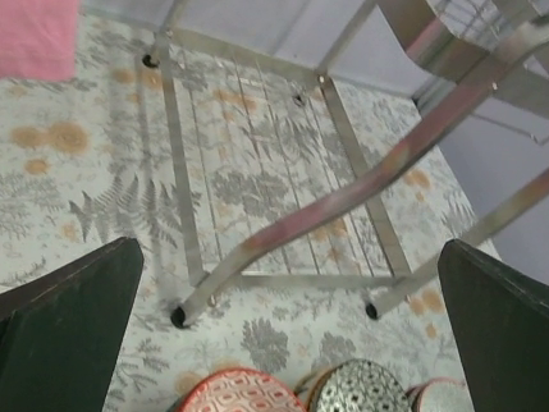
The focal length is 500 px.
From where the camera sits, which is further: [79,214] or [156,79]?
[156,79]

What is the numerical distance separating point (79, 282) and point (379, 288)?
607mm

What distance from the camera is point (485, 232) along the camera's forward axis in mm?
504

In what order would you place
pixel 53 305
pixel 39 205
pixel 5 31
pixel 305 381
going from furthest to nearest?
1. pixel 39 205
2. pixel 305 381
3. pixel 5 31
4. pixel 53 305

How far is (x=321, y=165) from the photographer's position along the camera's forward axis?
774 millimetres

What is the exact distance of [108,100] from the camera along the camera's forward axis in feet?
2.052

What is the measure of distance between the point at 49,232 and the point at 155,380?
175mm

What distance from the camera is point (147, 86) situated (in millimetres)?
678

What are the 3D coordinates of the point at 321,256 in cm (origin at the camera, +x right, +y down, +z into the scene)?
(6.3, 6.6, 66.1)

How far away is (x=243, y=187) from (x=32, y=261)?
27.6cm

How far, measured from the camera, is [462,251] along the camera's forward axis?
0.421 feet

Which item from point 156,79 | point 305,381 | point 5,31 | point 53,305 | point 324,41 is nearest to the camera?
point 53,305

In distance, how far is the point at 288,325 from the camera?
1.872 feet

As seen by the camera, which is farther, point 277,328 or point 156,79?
point 156,79

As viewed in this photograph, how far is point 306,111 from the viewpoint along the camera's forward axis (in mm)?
840

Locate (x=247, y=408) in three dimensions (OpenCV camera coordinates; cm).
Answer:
(-2.1, 16.4, 41.2)

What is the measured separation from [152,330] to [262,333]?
122 mm

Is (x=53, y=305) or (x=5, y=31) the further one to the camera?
(x=5, y=31)

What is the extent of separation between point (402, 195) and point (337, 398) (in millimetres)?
476

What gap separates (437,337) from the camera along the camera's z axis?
68.5 cm

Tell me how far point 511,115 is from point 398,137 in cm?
23.0

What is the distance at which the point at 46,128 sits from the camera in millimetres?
555

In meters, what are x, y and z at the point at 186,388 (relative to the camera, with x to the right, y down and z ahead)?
(-0.081, 0.168, 0.473)
